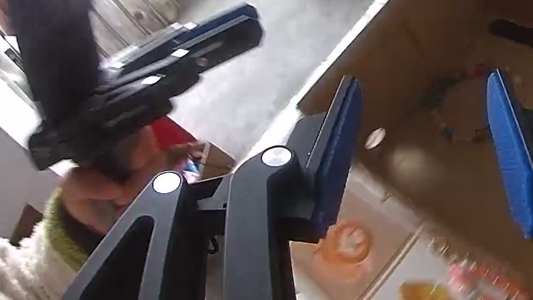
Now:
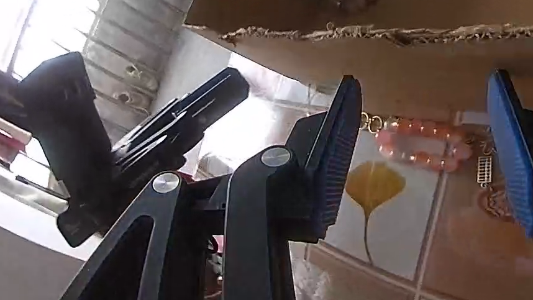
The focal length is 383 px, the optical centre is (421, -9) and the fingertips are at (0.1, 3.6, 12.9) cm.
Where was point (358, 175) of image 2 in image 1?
[417, 286]
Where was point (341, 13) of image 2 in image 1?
[443, 137]
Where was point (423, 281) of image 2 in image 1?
out of view
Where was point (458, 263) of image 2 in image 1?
out of view
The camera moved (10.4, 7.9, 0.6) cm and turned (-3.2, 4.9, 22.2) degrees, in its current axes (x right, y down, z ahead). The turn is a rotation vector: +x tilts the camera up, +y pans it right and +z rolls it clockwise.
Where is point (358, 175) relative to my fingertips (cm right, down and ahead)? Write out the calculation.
Same point in image 1: (417, 286)
Lens distortion: too large to triangulate
Depth by eye ≈ 23.5 cm
Right of the camera ≈ -4.2 cm
Down from the camera ≈ 12.4 cm
Offset = (right, down, depth) - fingertips = (-4.2, 12.4, 23.5) - (0.1, 3.6, 12.9) = (-4.3, 8.8, 10.6) cm
If I closed now, would that point be between the fingertips? no
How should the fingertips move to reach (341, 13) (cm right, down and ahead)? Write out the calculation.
Same point in image 1: (443, 137)
Lens distortion: small
Without the rotation = (443, 137) rotated by (3.2, -4.9, -22.2) degrees = (459, 100)
Shift in x = 459 - 341 = 118 px
Pixels from centre = 459 - 421 = 38 px
Depth = (focal length · move right - pixels from centre · move ahead) / shift = (383 · 10.4 - 38 · 0.6) / 118 = (3983.2 - 22.8) / 118 = 3960.4 / 118 = 33.6 cm
Right of the camera = (x - centre x) · depth / focal length = (341 - 421) · 33.6 / 383 = -7.0 cm
Down from the camera = (y - centre y) · depth / focal length = (13 - (-9)) · 33.6 / 383 = 1.9 cm
Offset = (right, down, depth) - fingertips = (-7.0, 1.9, 33.6) - (0.1, 3.6, 12.9) = (-7.1, -1.7, 20.7) cm
If I closed now, would that point be between the fingertips? no
